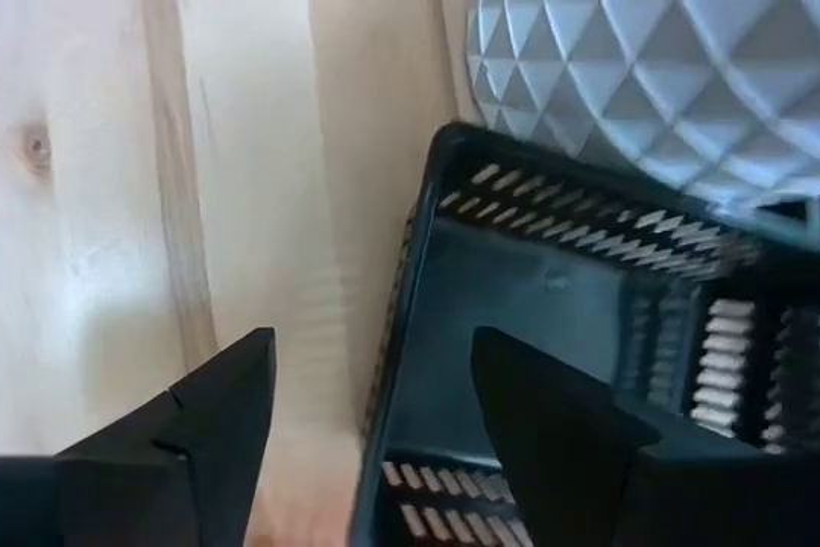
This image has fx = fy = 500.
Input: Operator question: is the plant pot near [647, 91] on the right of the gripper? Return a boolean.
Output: True
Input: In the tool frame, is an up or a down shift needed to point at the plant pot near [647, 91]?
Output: Up
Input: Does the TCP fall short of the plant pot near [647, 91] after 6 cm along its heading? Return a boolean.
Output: False
